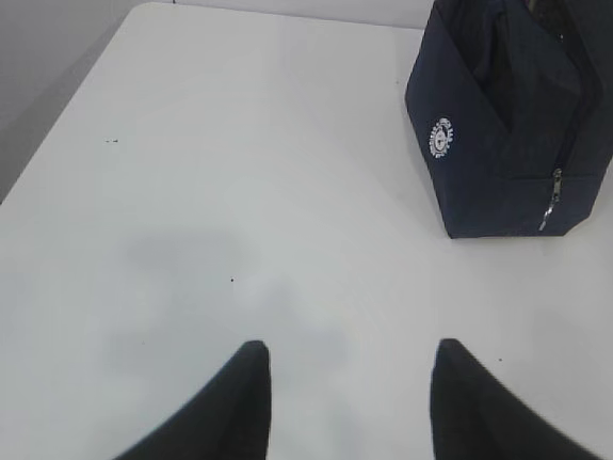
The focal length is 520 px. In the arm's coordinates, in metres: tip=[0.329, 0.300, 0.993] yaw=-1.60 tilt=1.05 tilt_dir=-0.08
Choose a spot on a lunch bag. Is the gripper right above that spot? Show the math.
Lunch bag: at (528, 119)
Going straight down, the gripper lands: below the picture
Offset right in the picture ≈ 0.124 m
Offset up in the picture ≈ 0.221 m
Picture right, in the arm's axes = (cos(yaw), sin(yaw)) = (cos(-1.60), sin(-1.60)) = (-0.029, -1.000)
Picture up, in the arm's axes = (-sin(yaw), cos(yaw)) = (1.000, -0.029)
Move = offset right × picture right + offset up × picture up = 0.124 × (-0.029, -1.000) + 0.221 × (1.000, -0.029) = (0.217, -0.130) m
New position = tip + move = (0.329, 0.300) + (0.217, -0.130) = (0.546, 0.170) m
Distance to move = √(0.217² + (-0.130)²) = 0.253 m
Lined up (within 0.02 m)? 0.253 ≥ 0.02, so no
